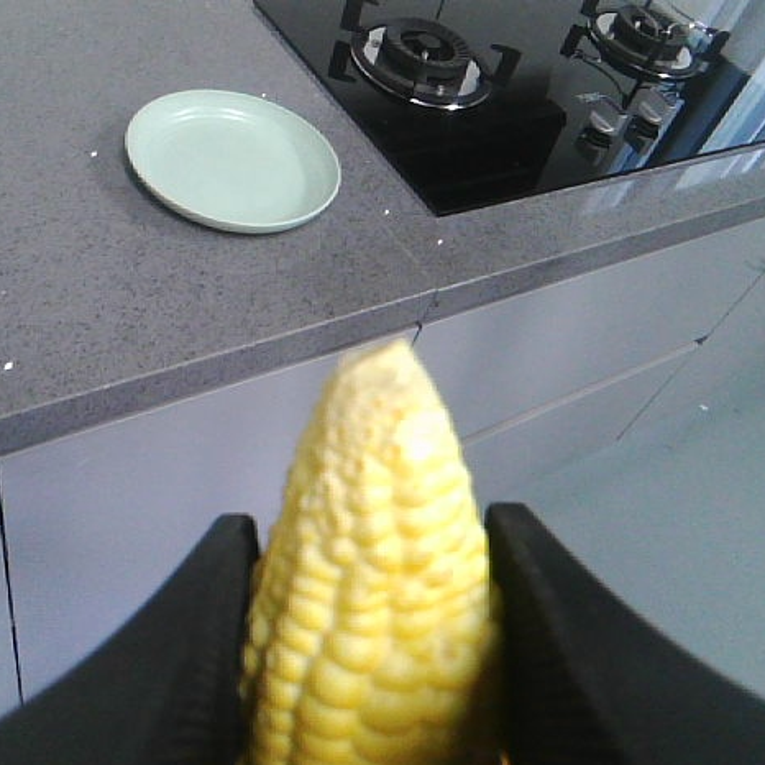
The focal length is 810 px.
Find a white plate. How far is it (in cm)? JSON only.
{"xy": [232, 160], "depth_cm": 77.1}
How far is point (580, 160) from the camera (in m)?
0.948
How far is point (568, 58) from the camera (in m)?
1.115
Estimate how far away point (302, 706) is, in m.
0.100
